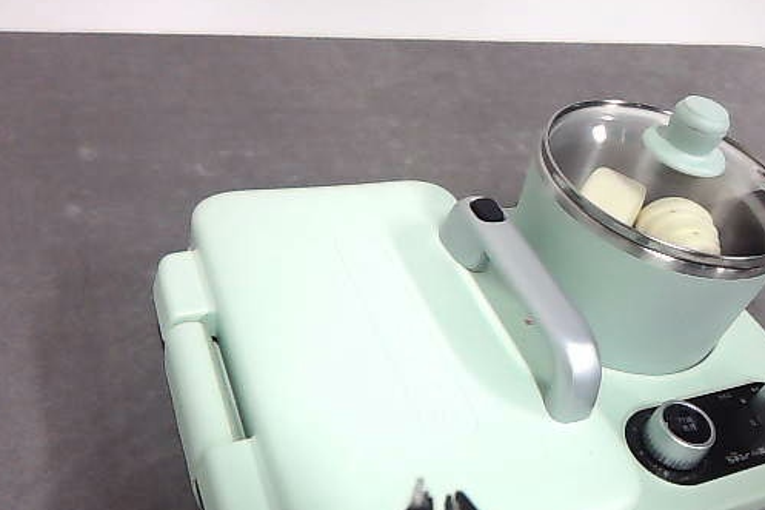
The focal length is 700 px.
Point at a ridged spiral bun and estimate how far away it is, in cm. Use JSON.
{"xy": [679, 227], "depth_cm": 41.2}
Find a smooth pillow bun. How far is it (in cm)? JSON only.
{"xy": [610, 191], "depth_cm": 43.3}
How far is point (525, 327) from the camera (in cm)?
35.0
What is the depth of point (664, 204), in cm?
42.5
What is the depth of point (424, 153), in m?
0.64
